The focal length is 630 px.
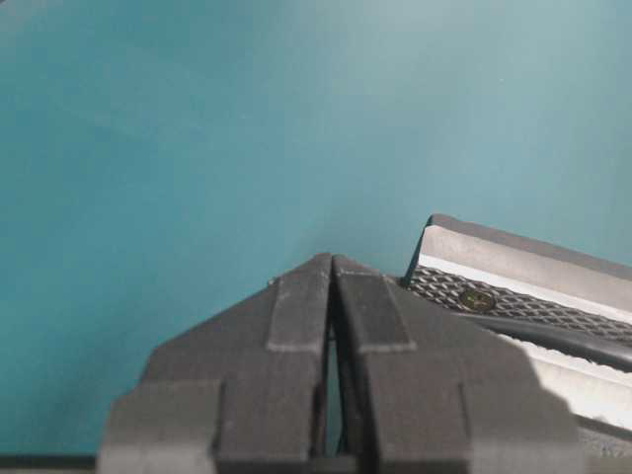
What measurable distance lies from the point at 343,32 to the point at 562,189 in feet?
0.46

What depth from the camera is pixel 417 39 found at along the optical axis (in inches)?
13.35

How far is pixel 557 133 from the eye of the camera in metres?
0.31

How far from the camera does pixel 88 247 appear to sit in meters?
0.24

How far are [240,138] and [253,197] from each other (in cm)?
3.4

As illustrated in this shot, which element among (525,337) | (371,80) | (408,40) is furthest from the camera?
(408,40)

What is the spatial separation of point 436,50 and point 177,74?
0.450 feet

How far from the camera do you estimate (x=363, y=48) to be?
1.082ft

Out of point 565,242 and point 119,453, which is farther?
point 565,242

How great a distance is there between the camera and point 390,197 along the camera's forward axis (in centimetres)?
27.2

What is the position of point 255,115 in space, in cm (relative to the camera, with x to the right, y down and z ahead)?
(-2.3, -5.5, 29.3)

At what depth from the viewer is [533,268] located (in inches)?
7.30

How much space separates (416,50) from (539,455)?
1.000 ft

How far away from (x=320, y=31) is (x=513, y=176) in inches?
5.08

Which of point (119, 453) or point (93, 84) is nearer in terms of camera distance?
point (119, 453)

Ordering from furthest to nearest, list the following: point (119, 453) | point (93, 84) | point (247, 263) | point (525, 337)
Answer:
point (93, 84), point (247, 263), point (525, 337), point (119, 453)

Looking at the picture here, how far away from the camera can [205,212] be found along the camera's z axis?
0.845ft

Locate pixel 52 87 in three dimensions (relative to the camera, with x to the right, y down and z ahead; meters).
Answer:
(-0.117, -0.068, 0.291)

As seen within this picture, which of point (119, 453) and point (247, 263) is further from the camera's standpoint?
point (247, 263)

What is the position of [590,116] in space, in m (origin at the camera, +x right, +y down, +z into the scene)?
(0.144, -0.059, 0.317)

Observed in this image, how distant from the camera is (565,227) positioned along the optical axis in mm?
271

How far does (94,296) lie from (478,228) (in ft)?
0.40

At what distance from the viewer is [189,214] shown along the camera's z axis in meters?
0.26
